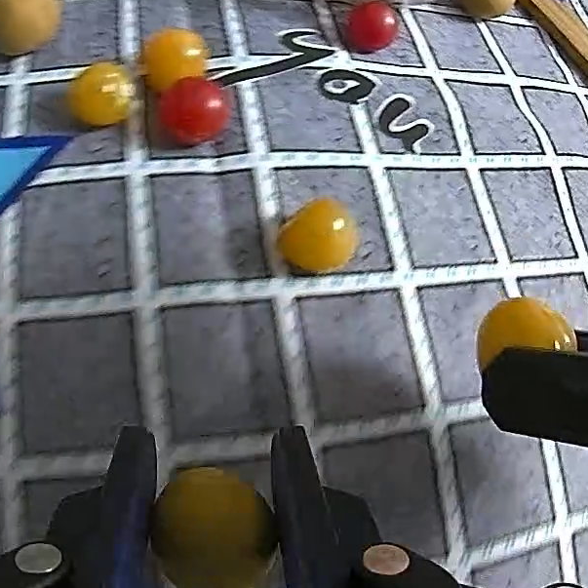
The red cherry tomato at [194, 109] — how wide is it in reality? 2.2 cm
